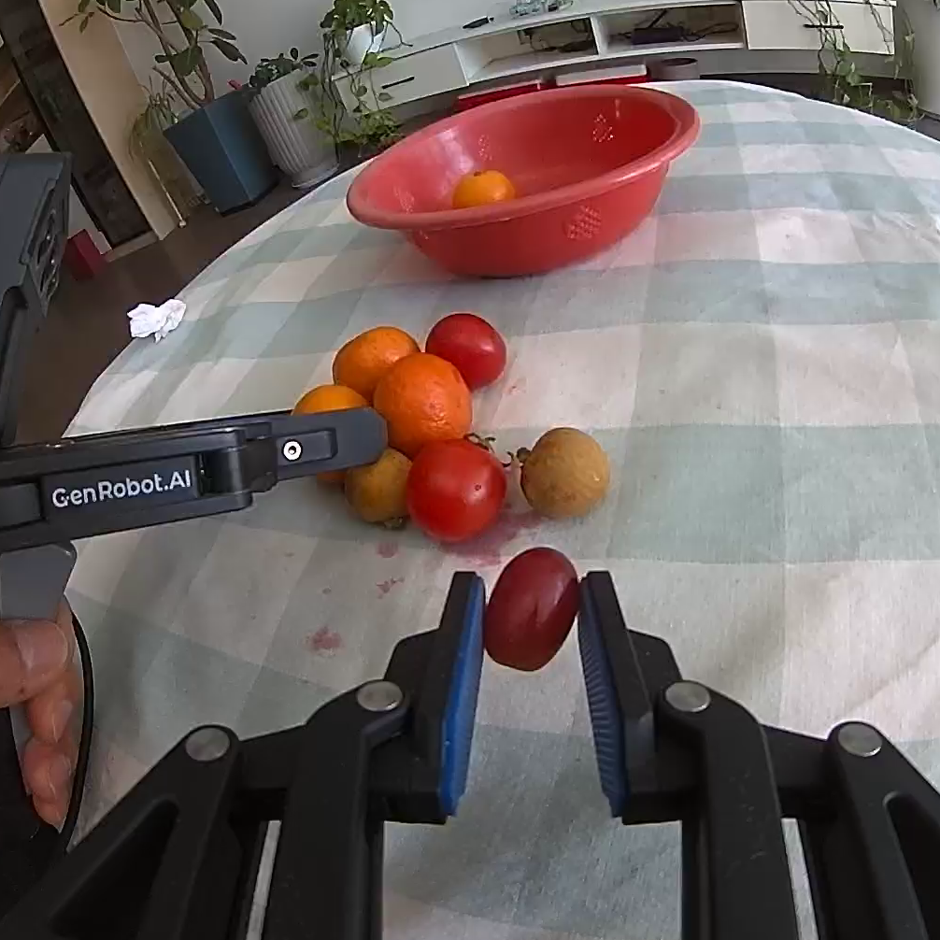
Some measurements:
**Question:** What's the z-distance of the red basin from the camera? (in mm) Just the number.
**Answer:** 346

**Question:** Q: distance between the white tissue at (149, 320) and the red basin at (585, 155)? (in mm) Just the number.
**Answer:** 338

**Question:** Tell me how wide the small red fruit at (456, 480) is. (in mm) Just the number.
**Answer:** 31

